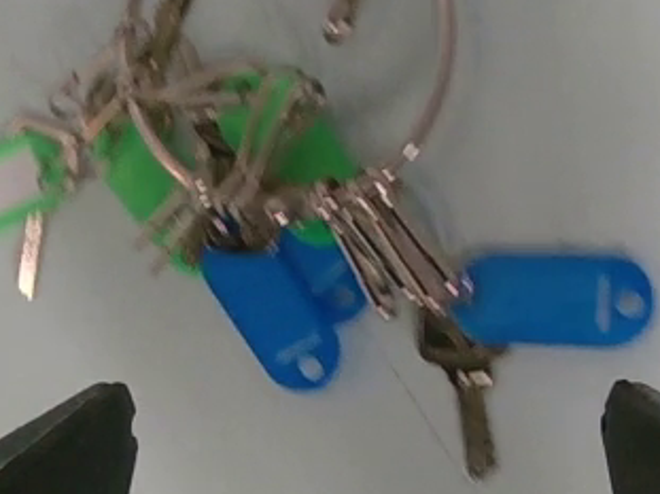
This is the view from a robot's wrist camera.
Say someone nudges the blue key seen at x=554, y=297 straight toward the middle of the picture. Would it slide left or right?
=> left
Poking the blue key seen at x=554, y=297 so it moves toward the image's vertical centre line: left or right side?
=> right
